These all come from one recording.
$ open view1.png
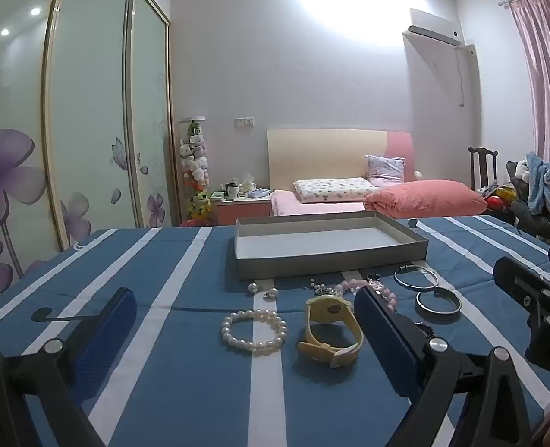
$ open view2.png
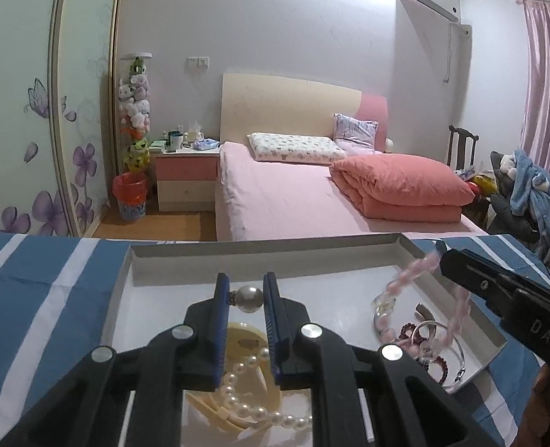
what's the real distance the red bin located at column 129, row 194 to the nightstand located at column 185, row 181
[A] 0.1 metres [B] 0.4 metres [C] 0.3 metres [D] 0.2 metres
B
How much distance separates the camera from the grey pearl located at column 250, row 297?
0.1 metres.
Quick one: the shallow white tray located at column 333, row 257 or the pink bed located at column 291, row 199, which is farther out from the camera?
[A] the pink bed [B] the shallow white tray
A
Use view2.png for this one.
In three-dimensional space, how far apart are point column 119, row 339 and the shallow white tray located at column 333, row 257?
0.2 metres.
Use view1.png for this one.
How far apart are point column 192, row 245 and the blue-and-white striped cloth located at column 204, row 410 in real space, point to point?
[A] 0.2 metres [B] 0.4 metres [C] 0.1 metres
B
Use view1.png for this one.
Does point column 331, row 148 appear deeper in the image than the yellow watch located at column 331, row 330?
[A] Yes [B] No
A
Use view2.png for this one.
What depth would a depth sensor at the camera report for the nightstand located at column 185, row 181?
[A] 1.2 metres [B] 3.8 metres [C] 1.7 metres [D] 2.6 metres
C
